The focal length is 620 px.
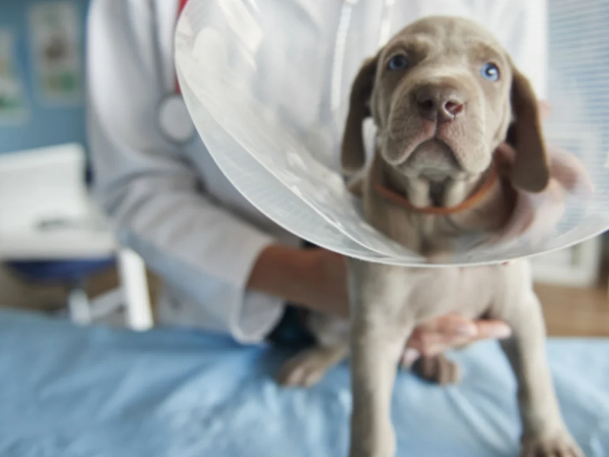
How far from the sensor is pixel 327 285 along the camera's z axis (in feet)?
2.51

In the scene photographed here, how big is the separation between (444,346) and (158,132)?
1.78 feet

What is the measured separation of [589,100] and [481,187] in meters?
0.13

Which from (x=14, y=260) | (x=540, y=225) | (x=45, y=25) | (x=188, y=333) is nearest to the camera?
(x=540, y=225)

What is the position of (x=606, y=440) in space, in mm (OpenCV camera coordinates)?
(364, 255, 738)

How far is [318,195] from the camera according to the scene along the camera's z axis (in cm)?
56

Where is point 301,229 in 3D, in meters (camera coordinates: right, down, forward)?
(0.00, 0.00, 0.50)

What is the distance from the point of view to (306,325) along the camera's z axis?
0.96 meters

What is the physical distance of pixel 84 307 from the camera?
247 cm

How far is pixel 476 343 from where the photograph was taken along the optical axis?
99 centimetres

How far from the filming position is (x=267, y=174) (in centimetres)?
51

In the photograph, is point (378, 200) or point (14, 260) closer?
point (378, 200)

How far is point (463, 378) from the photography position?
35.3 inches

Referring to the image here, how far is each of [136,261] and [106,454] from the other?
1206 mm

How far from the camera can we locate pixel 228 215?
3.00ft

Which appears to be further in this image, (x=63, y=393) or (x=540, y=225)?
(x=63, y=393)

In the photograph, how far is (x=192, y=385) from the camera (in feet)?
2.95

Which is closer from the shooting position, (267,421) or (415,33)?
(415,33)

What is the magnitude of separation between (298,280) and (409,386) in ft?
0.77

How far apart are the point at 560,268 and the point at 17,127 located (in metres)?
3.50

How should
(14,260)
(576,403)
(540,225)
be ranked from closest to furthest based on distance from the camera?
(540,225), (576,403), (14,260)

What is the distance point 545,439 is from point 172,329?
625 mm

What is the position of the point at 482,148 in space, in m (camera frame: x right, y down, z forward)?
(0.15, -0.07, 0.52)
